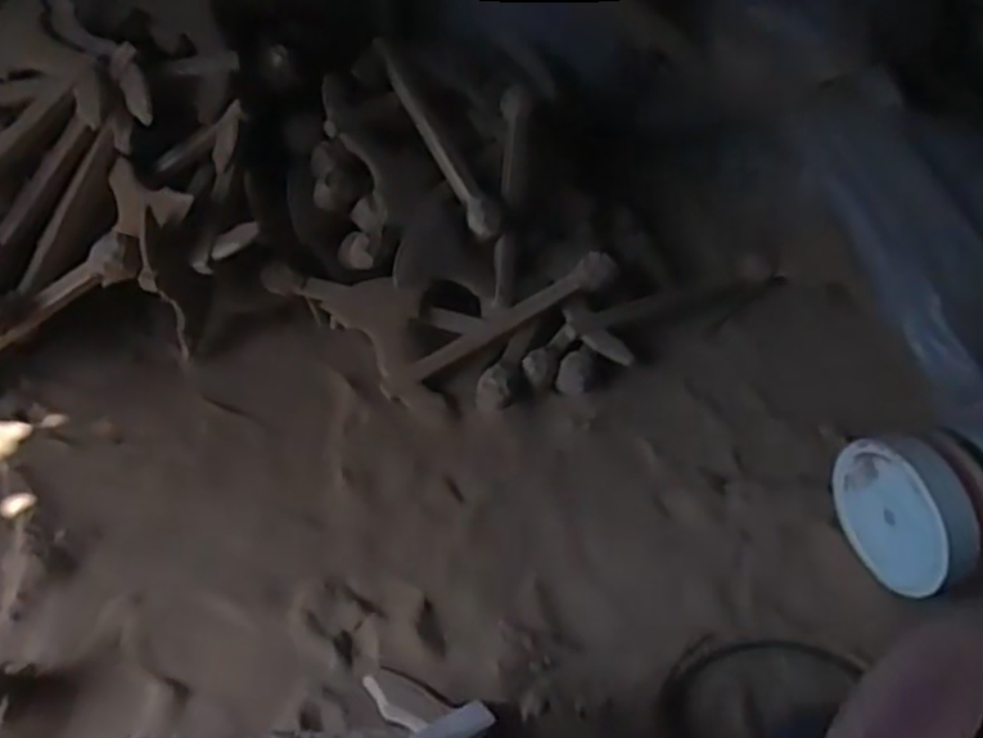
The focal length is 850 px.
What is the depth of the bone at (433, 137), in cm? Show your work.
Endpoints: (384, 39), (494, 238)
Physical size ~ 34.2 cm
Size in pixels = sqrt((494 - 384)**2 + (238 - 39)**2) = 227 px
Distance = focal length * physical size / size in pixels = 850 * 34.2 / 227 = 128.1 cm
